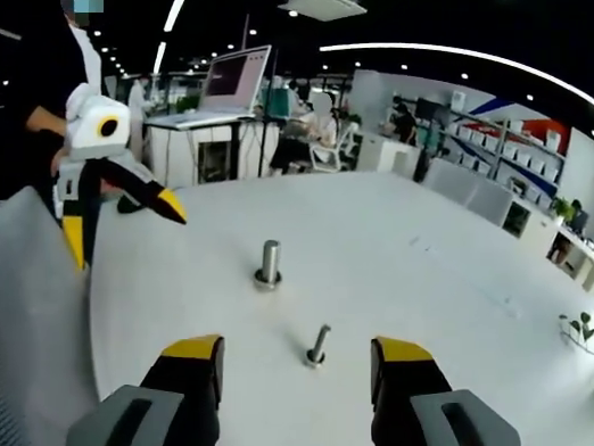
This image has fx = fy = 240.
Q: Give the depth of pixel (149, 264) relative to the camera. In cm, please. Digits only.
A: 30.0
Q: For this photo, is pixel (147, 175) or pixel (116, 68) closer to the camera?
A: pixel (147, 175)
Q: Compute the depth of pixel (352, 405) in camera coordinates. In cm, please. Digits only.
A: 17.2
Q: Quick one: pixel (421, 314) or pixel (392, 74), which is farther out from the camera?
A: pixel (392, 74)
Q: Along the viewing direction, how far away is pixel (102, 139) in cm? Digits only.
A: 18.5
Q: If I drew a straight line from pixel (149, 264) to pixel (116, 68), how long would it be in cm? Digits only.
A: 548.1
